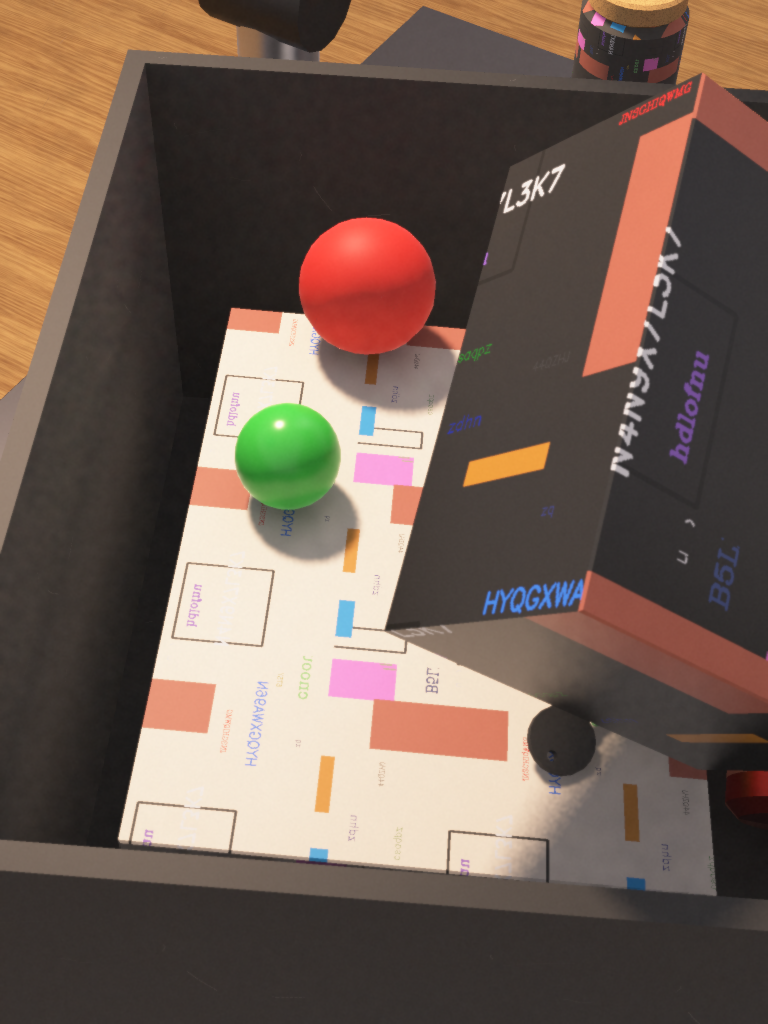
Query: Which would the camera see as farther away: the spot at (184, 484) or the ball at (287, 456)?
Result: The spot at (184, 484).
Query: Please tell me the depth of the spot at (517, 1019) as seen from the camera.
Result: 490 mm.
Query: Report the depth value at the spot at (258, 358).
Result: 675 mm.
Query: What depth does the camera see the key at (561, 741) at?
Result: 539 mm.
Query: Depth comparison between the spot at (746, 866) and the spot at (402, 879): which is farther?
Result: The spot at (746, 866).
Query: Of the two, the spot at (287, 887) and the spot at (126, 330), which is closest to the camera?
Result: The spot at (287, 887).
